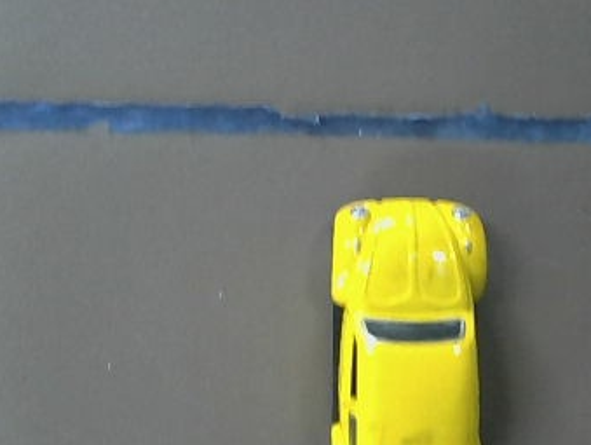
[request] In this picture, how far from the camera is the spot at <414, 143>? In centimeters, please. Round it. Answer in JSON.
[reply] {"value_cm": 27}
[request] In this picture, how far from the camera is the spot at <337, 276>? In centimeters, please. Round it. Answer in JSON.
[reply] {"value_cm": 25}
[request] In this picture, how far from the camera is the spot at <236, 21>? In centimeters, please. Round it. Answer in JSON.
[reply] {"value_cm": 27}
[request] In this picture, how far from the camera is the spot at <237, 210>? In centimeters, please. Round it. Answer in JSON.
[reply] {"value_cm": 27}
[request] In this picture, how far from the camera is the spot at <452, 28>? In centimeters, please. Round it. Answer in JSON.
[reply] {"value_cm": 27}
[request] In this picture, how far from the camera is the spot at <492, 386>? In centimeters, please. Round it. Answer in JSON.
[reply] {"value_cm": 26}
